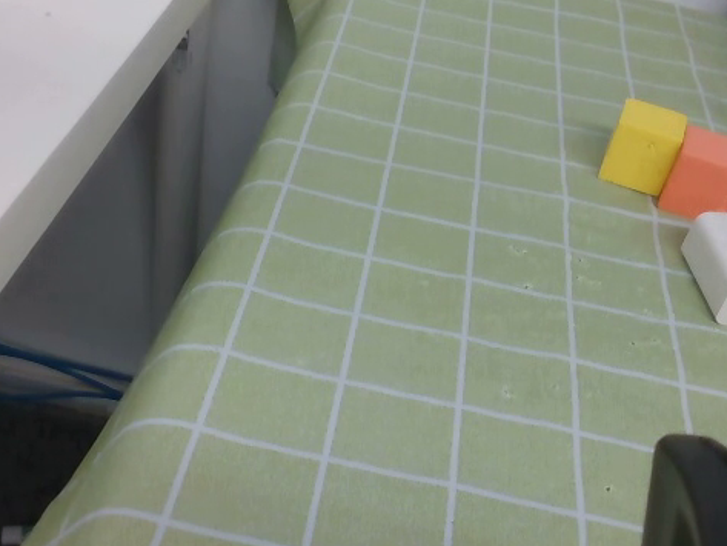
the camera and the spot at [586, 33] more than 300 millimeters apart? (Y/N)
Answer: Y
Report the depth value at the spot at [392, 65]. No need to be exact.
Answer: 576 millimeters
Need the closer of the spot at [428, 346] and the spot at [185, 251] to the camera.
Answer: the spot at [428, 346]
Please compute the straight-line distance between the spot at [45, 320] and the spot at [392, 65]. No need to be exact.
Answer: 596 millimeters
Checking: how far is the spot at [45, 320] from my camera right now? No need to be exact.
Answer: 1013 millimeters
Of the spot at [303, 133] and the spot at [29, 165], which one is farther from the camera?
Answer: the spot at [303, 133]
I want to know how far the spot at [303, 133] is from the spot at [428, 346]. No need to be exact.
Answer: 165 millimeters
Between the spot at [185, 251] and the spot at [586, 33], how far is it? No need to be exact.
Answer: 418 millimeters
